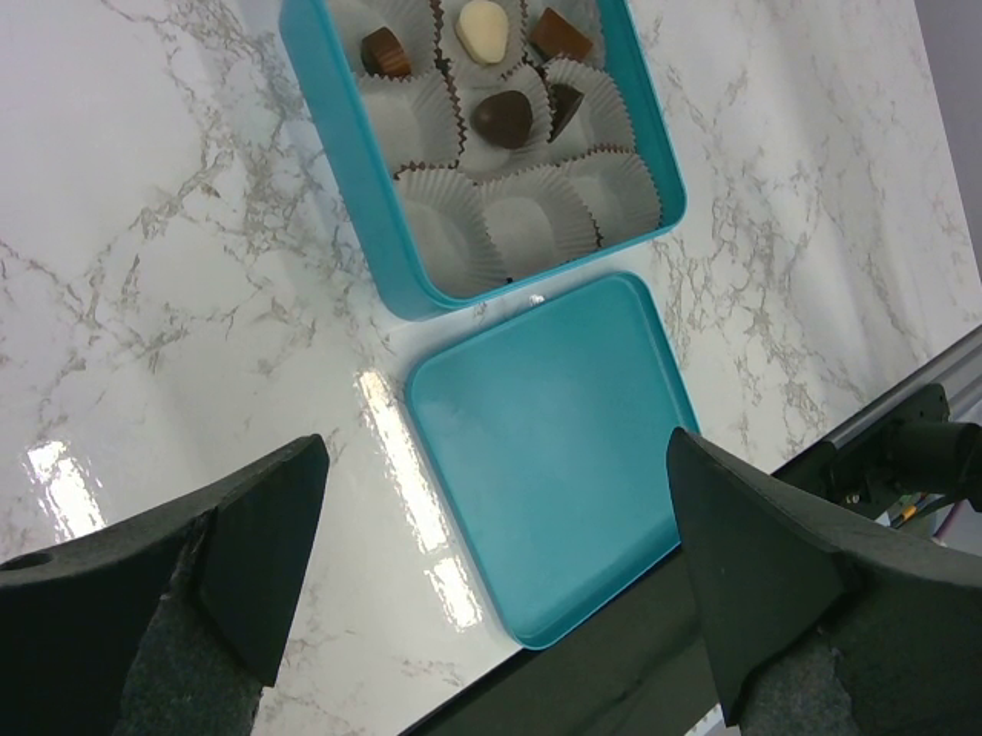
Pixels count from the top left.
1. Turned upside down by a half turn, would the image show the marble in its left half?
no
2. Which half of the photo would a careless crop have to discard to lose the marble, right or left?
left
